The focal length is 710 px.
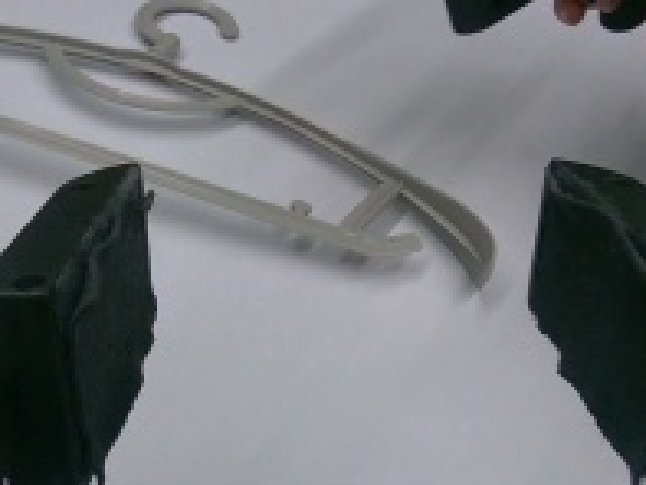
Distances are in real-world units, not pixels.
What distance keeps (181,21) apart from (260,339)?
25.1 cm

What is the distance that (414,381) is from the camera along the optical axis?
30.6 cm

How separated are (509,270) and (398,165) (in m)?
0.086

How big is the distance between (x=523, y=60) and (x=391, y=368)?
27.9 centimetres

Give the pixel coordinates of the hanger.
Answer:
(96,90)

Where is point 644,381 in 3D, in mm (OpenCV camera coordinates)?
(37, 16, 84)

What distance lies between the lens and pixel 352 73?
0.452 metres

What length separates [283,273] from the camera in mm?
334

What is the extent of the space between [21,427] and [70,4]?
436mm

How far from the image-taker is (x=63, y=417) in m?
0.077

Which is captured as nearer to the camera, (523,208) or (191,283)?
(191,283)

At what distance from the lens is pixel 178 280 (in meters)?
0.321

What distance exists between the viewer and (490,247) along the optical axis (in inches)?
13.45

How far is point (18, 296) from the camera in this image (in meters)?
0.072

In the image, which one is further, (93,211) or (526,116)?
(526,116)

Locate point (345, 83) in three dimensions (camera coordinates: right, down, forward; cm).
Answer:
(1.4, -9.9, 44.4)

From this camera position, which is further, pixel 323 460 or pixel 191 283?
pixel 191 283

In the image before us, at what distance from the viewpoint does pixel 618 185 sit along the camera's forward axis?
9.8 cm
